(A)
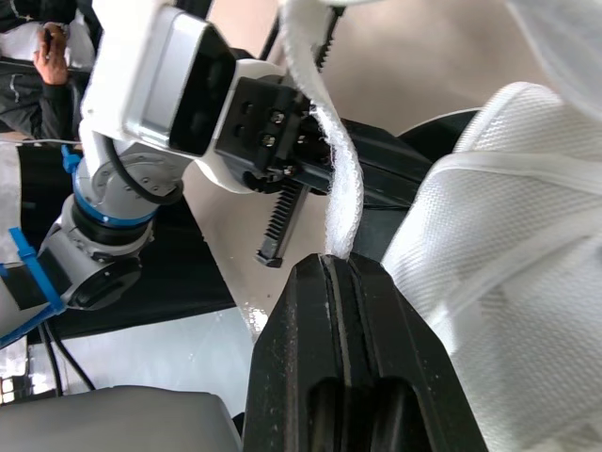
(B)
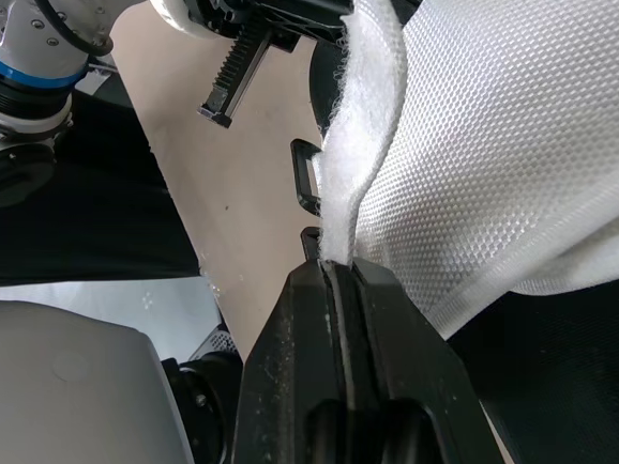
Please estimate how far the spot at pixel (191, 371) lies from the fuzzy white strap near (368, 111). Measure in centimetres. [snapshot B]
Estimated: 31.2 cm.
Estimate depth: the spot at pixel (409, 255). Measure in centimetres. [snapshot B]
Somewhere near 10.6 cm.
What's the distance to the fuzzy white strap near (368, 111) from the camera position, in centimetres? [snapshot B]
Somewhere near 8.6 cm.
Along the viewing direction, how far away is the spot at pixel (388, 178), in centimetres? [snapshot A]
About 13.8 cm from the camera.
